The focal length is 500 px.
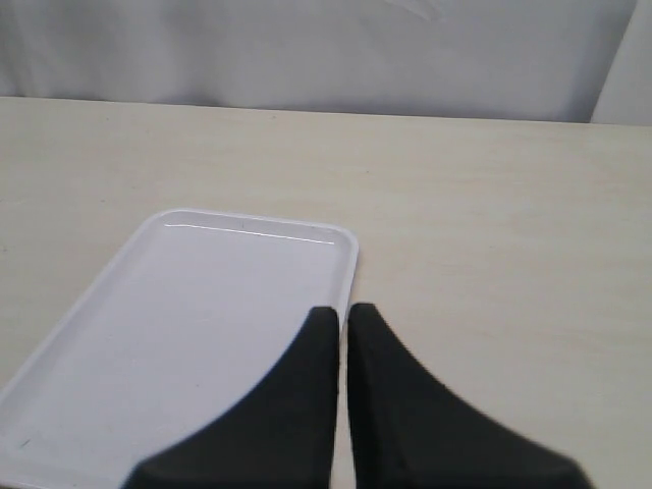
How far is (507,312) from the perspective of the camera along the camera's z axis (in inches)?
14.84

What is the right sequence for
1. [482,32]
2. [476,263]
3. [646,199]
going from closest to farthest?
[476,263] → [646,199] → [482,32]

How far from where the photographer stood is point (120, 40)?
0.647 meters

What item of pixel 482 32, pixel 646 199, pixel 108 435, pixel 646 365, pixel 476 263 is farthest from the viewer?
pixel 482 32

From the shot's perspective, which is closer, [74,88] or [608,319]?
[608,319]

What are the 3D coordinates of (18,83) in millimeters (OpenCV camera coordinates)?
(-420, -194, 696)

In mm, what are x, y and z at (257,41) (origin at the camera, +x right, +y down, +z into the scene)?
(-84, -229, 631)

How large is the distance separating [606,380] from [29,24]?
737 millimetres

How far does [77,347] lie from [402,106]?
48.2cm

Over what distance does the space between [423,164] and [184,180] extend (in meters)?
0.256

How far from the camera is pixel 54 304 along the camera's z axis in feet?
1.242

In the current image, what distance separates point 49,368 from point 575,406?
0.332 meters

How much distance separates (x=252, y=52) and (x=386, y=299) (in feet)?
1.307

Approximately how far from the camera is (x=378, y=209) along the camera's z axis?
1.584 feet

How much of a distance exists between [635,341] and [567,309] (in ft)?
0.154

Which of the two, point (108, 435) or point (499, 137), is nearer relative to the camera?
point (108, 435)

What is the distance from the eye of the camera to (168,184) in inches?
20.37

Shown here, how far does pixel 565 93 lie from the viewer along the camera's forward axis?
0.632 meters

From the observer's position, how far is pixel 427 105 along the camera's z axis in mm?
658

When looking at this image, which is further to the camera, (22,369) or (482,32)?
(482,32)

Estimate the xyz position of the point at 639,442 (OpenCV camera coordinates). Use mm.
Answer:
(184, 127, 295)

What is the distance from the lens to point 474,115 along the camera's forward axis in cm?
65.8

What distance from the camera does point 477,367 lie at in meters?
0.335
